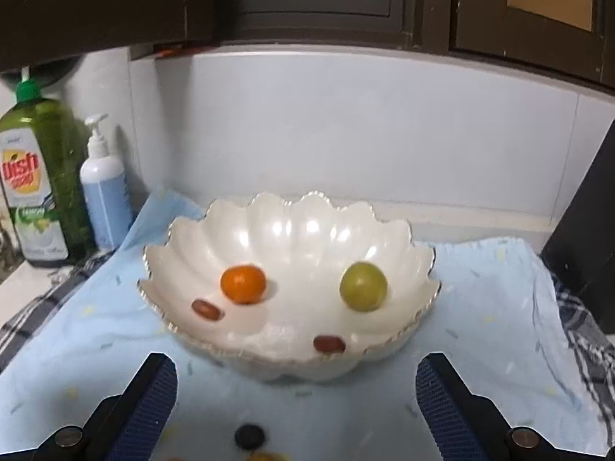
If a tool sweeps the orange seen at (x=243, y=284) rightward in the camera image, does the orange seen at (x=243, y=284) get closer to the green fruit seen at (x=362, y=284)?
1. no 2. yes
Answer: 2
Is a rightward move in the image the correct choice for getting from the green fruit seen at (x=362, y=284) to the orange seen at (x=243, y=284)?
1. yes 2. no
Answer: 2
